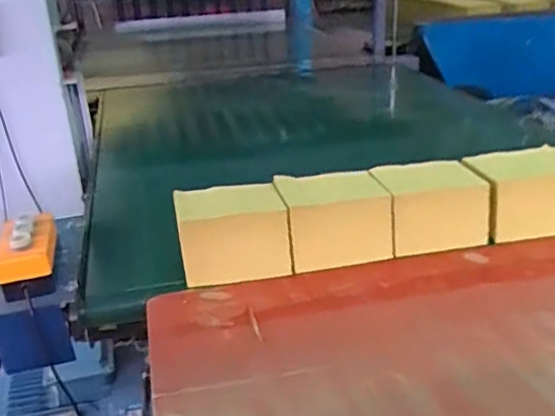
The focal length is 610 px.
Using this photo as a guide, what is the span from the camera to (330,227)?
0.928 m

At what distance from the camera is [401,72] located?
229.0 cm

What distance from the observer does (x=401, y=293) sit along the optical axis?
2.884 feet

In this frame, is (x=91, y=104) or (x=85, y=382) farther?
(x=91, y=104)

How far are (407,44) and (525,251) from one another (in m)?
1.940

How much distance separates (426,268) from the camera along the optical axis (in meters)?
0.939

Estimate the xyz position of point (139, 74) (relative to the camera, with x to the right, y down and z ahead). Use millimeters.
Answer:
(-464, -449, 2030)

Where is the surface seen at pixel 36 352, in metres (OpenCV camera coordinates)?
(-0.341, 0.206, 0.858)

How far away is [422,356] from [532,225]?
0.406 m

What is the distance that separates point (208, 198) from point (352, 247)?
23.9 cm

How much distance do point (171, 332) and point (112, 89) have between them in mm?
1417

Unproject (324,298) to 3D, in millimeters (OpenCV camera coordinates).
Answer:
(66, 129, 864)

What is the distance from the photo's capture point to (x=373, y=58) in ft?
8.642

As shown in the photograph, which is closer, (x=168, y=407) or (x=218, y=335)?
(x=168, y=407)

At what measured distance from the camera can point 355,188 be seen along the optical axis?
1039mm

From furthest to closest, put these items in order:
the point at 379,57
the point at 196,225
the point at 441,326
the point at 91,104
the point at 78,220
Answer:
1. the point at 379,57
2. the point at 91,104
3. the point at 78,220
4. the point at 196,225
5. the point at 441,326

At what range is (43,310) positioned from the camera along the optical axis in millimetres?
837

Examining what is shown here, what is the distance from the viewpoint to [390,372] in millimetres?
717

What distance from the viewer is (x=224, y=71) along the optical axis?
2220 millimetres

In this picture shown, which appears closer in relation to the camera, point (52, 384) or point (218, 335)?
point (218, 335)

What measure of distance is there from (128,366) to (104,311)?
474 millimetres

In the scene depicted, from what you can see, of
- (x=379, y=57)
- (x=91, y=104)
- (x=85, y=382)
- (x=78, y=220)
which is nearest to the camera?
(x=78, y=220)

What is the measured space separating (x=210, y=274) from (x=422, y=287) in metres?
0.315
